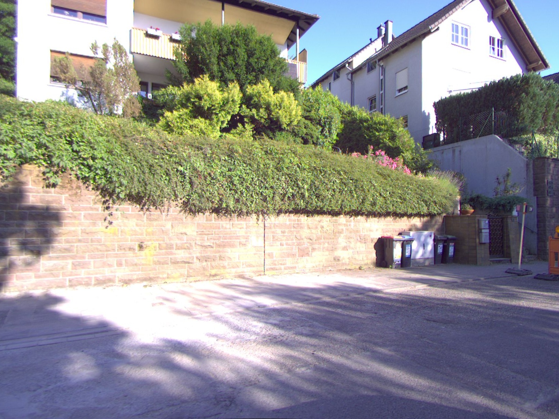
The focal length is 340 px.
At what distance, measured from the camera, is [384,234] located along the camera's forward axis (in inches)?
414

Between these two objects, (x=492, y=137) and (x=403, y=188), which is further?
(x=492, y=137)

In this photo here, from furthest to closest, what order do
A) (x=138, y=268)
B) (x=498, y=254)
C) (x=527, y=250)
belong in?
(x=527, y=250)
(x=498, y=254)
(x=138, y=268)

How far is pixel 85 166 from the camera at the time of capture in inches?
257

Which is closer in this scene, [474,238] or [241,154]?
[241,154]

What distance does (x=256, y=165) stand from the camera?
844 centimetres

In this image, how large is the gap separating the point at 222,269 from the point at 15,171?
4.46 m

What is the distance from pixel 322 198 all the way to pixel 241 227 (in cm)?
238

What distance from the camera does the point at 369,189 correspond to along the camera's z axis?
33.3 feet

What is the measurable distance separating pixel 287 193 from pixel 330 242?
2.03 meters

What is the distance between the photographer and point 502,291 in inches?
281

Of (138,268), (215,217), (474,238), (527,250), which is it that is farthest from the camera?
(527,250)

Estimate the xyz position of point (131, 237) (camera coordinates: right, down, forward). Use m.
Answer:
(-3.06, 0.55, 6.96)

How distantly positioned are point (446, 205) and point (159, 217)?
32.2 feet

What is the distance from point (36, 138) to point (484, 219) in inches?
506

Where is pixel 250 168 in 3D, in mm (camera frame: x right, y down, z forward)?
(-729, -971, 8446)

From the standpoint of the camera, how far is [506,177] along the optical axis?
14897 millimetres

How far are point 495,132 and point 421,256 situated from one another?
8.66 meters

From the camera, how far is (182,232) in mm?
7548

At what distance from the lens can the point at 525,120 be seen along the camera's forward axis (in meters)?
15.6

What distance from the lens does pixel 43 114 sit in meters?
6.42

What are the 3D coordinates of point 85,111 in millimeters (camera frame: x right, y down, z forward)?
(-4157, -2018, 7199)

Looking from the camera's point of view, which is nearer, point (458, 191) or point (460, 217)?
point (460, 217)
